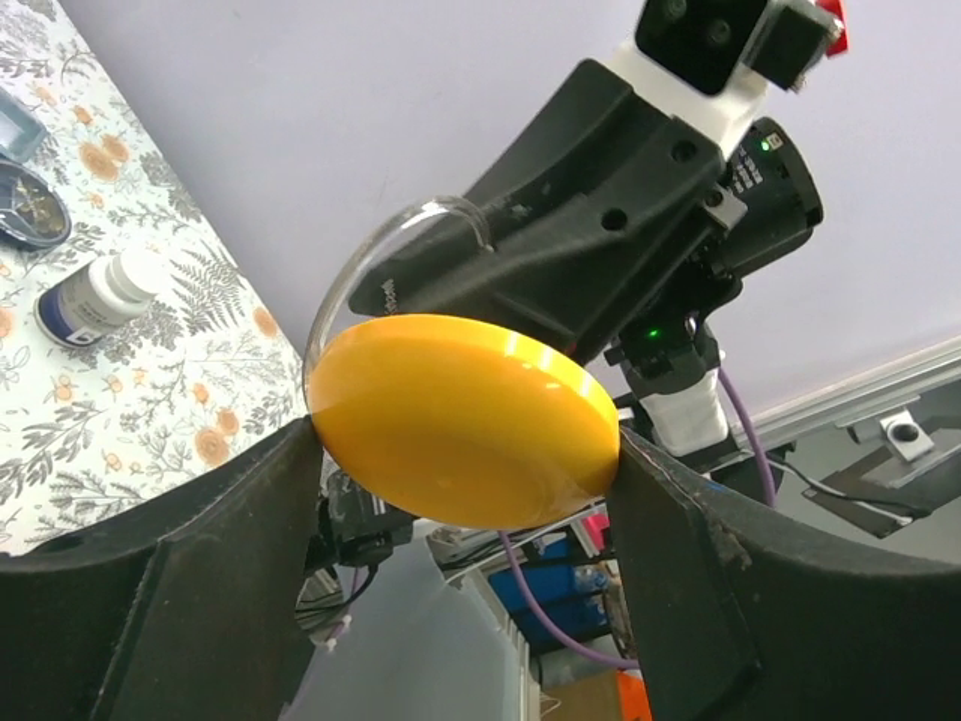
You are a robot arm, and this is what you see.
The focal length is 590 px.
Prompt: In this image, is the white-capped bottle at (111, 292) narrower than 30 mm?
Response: no

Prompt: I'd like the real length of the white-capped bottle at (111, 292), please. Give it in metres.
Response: 0.098 m

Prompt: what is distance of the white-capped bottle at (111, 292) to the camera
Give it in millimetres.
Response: 425 mm

